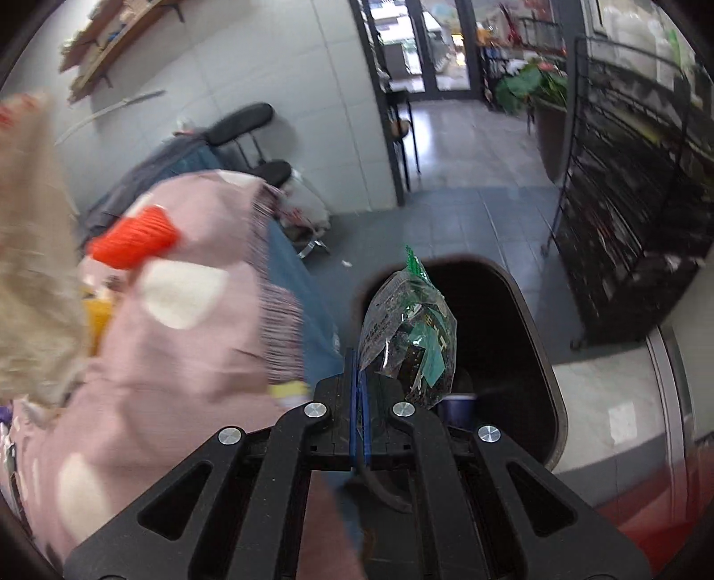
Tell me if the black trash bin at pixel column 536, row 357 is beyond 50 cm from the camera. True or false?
false
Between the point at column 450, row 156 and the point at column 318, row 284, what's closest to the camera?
the point at column 318, row 284
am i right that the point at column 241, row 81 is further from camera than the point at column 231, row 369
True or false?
true
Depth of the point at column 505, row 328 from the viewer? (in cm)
approx. 32.7 cm
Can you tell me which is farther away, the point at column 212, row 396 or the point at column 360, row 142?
the point at column 360, row 142
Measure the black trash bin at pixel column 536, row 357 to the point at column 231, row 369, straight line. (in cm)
approx. 28.5 cm
